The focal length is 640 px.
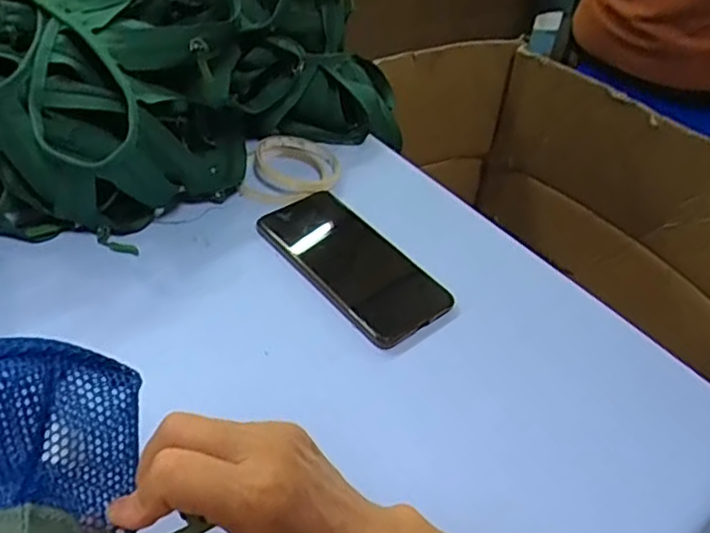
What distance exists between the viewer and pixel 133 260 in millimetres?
514

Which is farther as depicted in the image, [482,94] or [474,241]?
[482,94]

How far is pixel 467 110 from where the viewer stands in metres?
1.113

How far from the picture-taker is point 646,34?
1131mm

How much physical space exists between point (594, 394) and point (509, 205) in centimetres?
63.7

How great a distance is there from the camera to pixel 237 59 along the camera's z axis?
59.5cm

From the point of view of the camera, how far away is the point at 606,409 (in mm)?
575

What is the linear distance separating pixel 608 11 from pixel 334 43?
2.757ft

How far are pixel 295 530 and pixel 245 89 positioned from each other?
471mm

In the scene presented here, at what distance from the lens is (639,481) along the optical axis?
1.932 feet

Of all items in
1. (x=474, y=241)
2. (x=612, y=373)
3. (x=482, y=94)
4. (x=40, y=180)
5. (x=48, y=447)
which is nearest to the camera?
(x=48, y=447)

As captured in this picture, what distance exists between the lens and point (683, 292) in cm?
87.5

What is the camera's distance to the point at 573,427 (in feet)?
2.027

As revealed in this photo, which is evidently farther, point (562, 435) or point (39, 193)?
point (562, 435)

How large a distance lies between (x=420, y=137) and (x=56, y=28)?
828 mm

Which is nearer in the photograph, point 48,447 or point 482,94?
point 48,447

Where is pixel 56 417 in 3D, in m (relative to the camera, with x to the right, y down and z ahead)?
(-0.122, 0.062, 0.263)

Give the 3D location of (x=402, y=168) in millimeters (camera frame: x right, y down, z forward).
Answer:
(49, -100, 653)

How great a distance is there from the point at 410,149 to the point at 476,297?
0.675 metres

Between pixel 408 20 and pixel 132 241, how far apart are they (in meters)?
1.124

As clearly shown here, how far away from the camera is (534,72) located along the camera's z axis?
3.321 feet

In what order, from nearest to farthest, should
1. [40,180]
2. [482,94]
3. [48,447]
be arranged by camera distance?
1. [48,447]
2. [40,180]
3. [482,94]

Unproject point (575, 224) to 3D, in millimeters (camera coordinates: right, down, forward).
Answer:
(357, -68, 1036)
